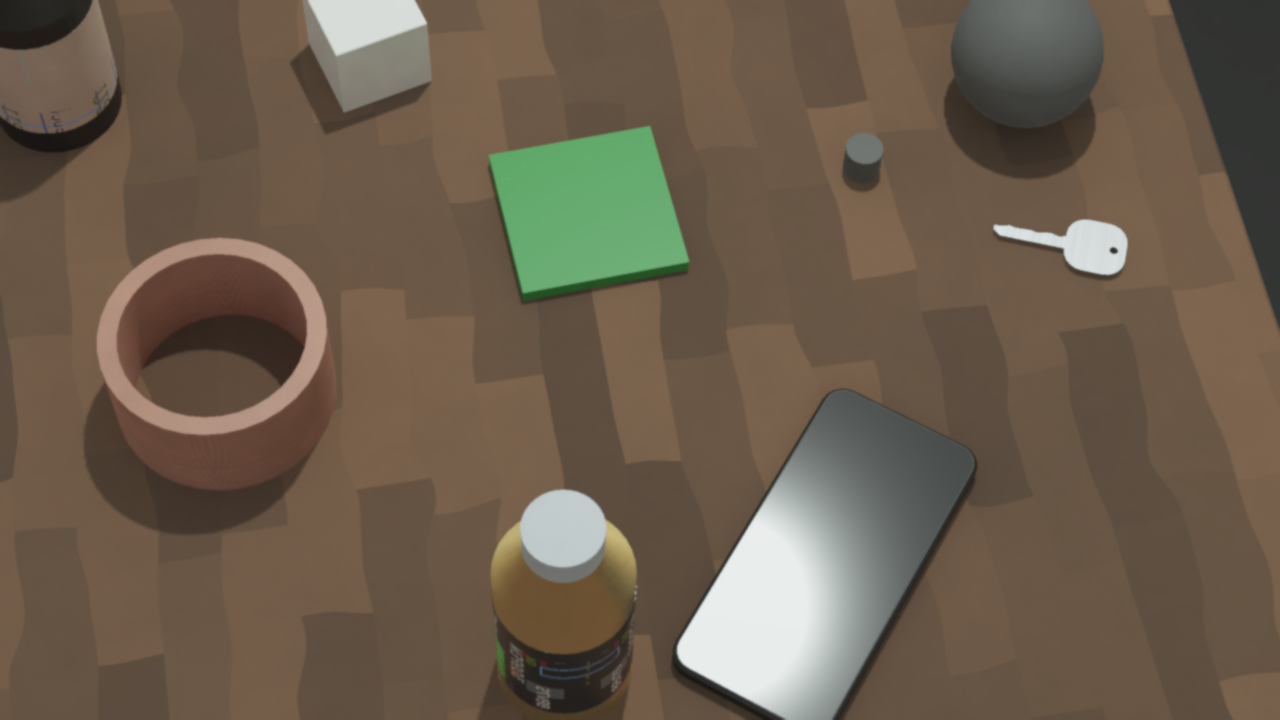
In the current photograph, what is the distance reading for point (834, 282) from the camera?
1.057 meters

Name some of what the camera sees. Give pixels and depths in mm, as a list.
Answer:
- phone (825, 561): 982 mm
- cube (368, 47): 1065 mm

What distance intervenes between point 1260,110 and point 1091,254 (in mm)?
1267

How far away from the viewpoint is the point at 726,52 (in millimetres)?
1118

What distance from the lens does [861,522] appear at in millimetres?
991

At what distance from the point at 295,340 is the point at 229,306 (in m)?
0.031

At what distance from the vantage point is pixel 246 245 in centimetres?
100.3

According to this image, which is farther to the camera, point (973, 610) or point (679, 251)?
point (679, 251)

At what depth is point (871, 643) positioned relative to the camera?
96.5 centimetres

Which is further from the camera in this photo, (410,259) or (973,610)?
(410,259)

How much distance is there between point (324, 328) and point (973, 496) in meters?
0.273

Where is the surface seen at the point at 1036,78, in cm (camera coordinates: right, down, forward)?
(17.0, -12.0, 105.0)

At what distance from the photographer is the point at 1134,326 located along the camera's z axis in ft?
3.444

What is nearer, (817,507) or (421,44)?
(817,507)

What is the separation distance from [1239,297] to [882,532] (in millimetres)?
200

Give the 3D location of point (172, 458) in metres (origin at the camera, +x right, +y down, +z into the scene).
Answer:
(-0.187, 0.039, 0.982)

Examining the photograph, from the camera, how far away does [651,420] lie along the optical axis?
1.022m

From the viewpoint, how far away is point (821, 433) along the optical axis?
1.011m
